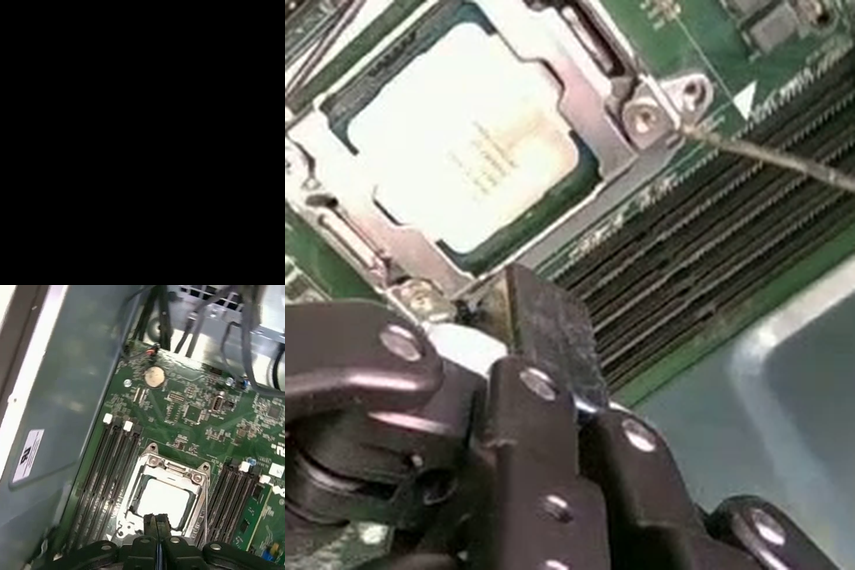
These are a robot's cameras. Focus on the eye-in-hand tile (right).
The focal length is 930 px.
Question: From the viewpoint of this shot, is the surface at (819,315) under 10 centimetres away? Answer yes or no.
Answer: No.

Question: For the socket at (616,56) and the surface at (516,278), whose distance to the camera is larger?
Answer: My answer is the socket at (616,56).

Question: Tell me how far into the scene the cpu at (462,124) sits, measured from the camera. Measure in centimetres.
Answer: 21.2 centimetres from the camera.

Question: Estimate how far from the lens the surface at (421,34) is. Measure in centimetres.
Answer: Roughly 20.7 centimetres from the viewpoint.

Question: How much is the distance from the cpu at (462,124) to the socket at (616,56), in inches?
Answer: About 1.5 inches apart.

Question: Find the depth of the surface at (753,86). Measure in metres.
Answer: It's about 0.228 metres away.

